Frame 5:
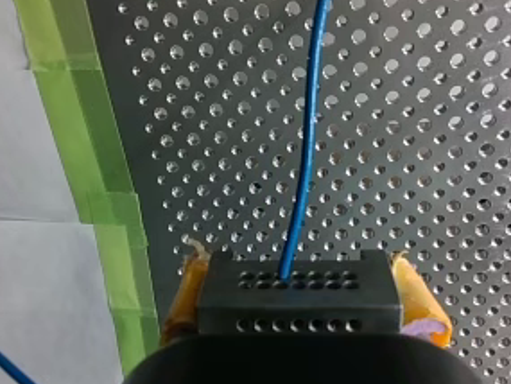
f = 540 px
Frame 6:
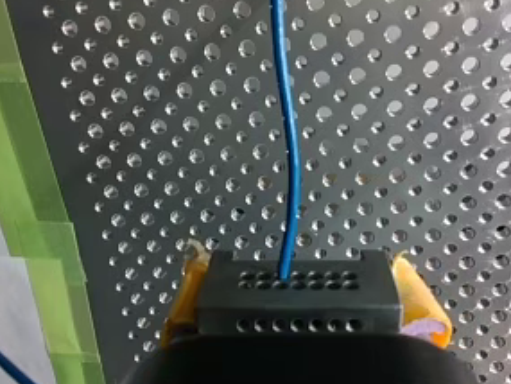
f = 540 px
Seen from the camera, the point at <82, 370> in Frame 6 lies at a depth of 41.3cm.
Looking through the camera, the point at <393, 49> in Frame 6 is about 28.9cm away.
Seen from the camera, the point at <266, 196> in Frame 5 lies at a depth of 39.6cm.
